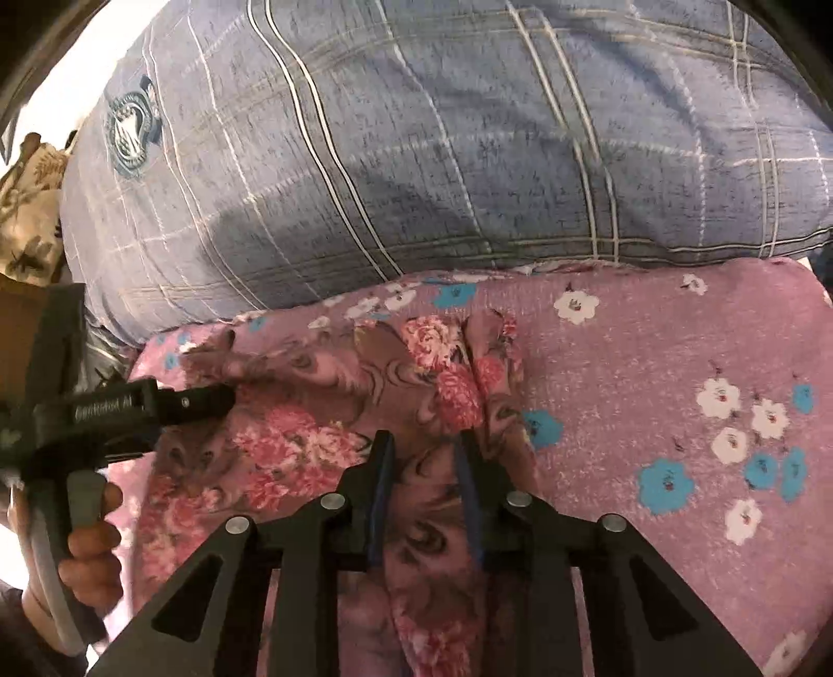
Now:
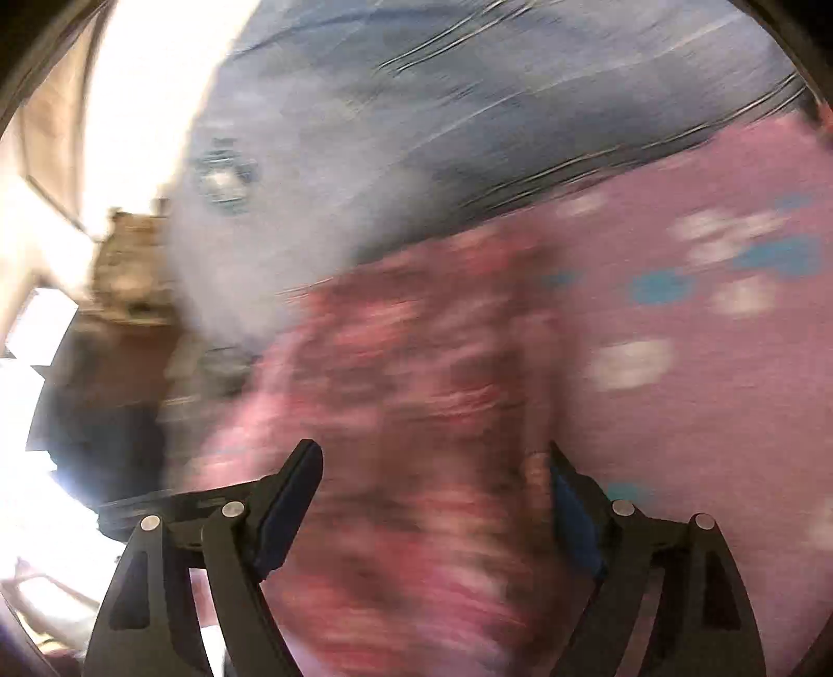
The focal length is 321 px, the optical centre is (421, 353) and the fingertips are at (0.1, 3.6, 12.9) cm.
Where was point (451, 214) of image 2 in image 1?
[382, 255]
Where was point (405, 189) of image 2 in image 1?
[336, 205]
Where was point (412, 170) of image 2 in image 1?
[353, 182]
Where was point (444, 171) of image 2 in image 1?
[394, 197]
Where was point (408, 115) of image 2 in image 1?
[371, 108]
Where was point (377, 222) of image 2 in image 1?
[287, 237]
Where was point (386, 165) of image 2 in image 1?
[320, 166]
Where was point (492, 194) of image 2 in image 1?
[444, 246]
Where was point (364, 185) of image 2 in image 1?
[283, 184]
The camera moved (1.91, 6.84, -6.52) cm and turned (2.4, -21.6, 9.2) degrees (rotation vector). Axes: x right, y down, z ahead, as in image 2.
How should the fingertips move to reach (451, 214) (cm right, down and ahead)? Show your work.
In image 1: (382, 255)
Lens distortion: too large to triangulate
Estimated depth ~ 27.3 cm
Right of the camera ~ 2.8 cm
Down from the camera ~ -12.8 cm
Offset = (right, down, depth) - fingertips = (2.8, -12.8, 27.3) - (0.1, 3.6, 12.9) = (2.7, -16.4, 14.4) cm
Between the fingers? no
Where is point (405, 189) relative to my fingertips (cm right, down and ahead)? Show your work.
In image 1: (336, 205)
Lens distortion: too large to triangulate
Estimated depth ~ 27.7 cm
Right of the camera ~ -1.5 cm
Down from the camera ~ -15.6 cm
Offset = (right, down, depth) - fingertips = (-1.5, -15.6, 27.7) - (0.1, 3.6, 12.9) = (-1.6, -19.2, 14.8) cm
Between the fingers? no
